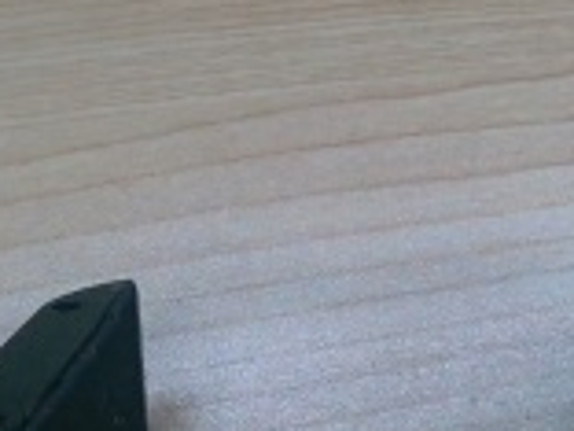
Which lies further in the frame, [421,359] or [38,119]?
[38,119]

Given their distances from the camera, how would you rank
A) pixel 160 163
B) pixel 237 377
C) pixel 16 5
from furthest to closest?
1. pixel 16 5
2. pixel 160 163
3. pixel 237 377

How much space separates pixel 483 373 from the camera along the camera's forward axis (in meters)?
0.113

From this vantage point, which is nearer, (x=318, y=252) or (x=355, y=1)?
(x=318, y=252)

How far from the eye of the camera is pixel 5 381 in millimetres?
71

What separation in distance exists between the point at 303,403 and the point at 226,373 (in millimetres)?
12

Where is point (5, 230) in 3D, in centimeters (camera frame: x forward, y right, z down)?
(12.9, -4.5, 0.3)

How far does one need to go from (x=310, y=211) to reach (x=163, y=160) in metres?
0.027

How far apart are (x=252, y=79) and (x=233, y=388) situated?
0.192ft

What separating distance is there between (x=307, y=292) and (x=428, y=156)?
0.033 m

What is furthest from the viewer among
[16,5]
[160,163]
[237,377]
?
[16,5]

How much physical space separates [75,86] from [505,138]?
0.248 ft

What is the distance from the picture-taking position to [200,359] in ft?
0.381

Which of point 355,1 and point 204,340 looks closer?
point 204,340

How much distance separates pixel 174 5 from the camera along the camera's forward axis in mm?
156

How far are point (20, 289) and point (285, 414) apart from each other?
4.5cm

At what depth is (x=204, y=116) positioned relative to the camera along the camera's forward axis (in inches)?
5.56

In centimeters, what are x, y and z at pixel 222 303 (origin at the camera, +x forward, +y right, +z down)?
(12.1, -1.0, 1.4)

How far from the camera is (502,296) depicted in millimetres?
120

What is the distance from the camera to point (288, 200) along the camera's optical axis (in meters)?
0.131

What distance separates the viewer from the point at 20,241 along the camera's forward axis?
0.128m

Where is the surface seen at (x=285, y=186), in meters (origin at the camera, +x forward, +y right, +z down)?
(0.132, 0.000, -0.005)

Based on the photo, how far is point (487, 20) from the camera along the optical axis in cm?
15.2
